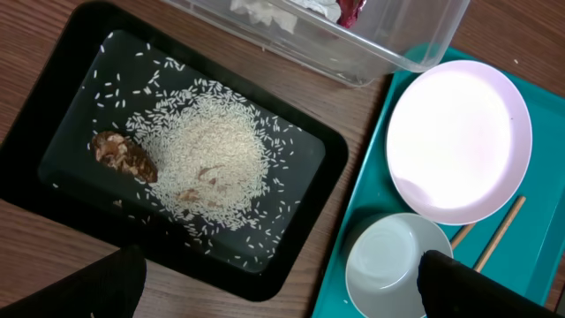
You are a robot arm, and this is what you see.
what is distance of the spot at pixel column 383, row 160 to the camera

The distance from the camera to the spot at pixel column 383, row 160 is 328 mm.

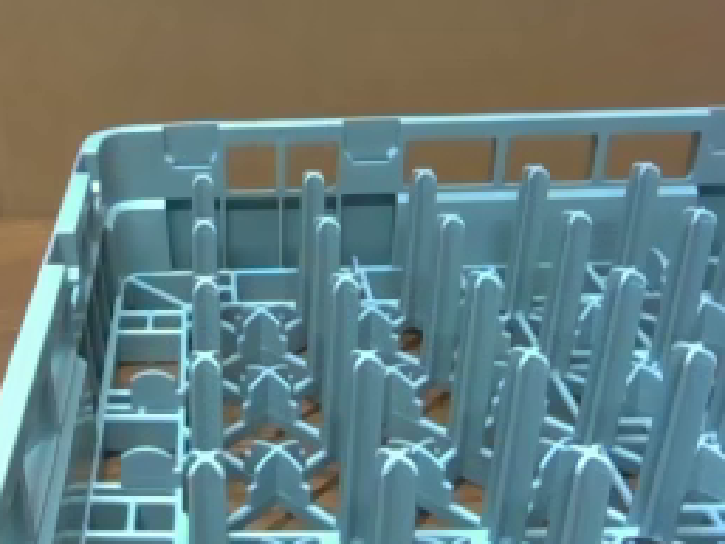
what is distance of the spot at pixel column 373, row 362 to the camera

The distance from the camera to the spot at pixel column 373, row 362 is 309 mm.

